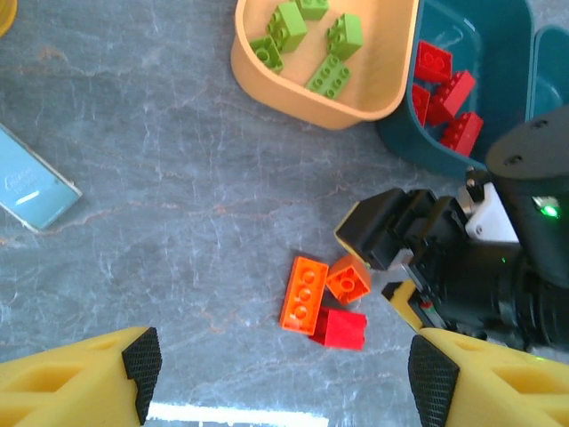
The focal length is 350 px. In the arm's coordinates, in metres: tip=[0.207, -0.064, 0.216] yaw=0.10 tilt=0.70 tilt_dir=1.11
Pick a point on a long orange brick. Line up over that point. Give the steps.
Long orange brick: pixel (304, 294)
Where the gripper would land: (182, 288)
Error right in the image ≈ 0.106 m
Error up in the image ≈ -0.009 m
Image right, in the arm's axes = (cos(yaw), sin(yaw)) = (cos(0.10), sin(0.10)) = (0.995, 0.100)
Image up, in the arm's axes = (-sin(yaw), cos(yaw)) = (-0.100, 0.995)
Move = error right × image right + error up × image up = 0.106 × (0.995, 0.100) + (-0.009) × (-0.100, 0.995) = (0.106, 0.002) m
Goal = tip + move = (0.207, -0.064) + (0.106, 0.002) = (0.313, -0.062) m
Distance to move = √(0.106² + 0.002²) = 0.106 m
Lined up before the move (within 0.02 m)? 0.106 ≥ 0.02, so no
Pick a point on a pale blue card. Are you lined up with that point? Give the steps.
Pale blue card: pixel (36, 191)
Where the gripper would land: (182, 288)
Error right in the image ≈ -0.098 m
Error up in the image ≈ 0.067 m
Image right, in the arm's axes = (cos(yaw), sin(yaw)) = (cos(0.10), sin(0.10)) = (0.995, 0.100)
Image up, in the arm's axes = (-sin(yaw), cos(yaw)) = (-0.100, 0.995)
Move = error right × image right + error up × image up = -0.098 × (0.995, 0.100) + 0.067 × (-0.100, 0.995) = (-0.104, 0.057) m
Goal = tip + move = (0.207, -0.064) + (-0.104, 0.057) = (0.103, -0.007) m
Distance to move = √((-0.104)² + 0.057²) = 0.119 m
Lined up (within 0.02 m)? 0.119 ≥ 0.02, so no
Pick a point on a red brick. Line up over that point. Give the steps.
Red brick: pixel (345, 328)
Where the gripper would land: (182, 288)
Error right in the image ≈ 0.134 m
Error up in the image ≈ -0.039 m
Image right, in the arm's axes = (cos(yaw), sin(yaw)) = (cos(0.10), sin(0.10)) = (0.995, 0.100)
Image up, in the arm's axes = (-sin(yaw), cos(yaw)) = (-0.100, 0.995)
Move = error right × image right + error up × image up = 0.134 × (0.995, 0.100) + (-0.039) × (-0.100, 0.995) = (0.137, -0.025) m
Goal = tip + move = (0.207, -0.064) + (0.137, -0.025) = (0.344, -0.089) m
Distance to move = √(0.137² + (-0.025)²) = 0.139 m
Lined up before the move (within 0.02 m)? 0.139 ≥ 0.02, so no
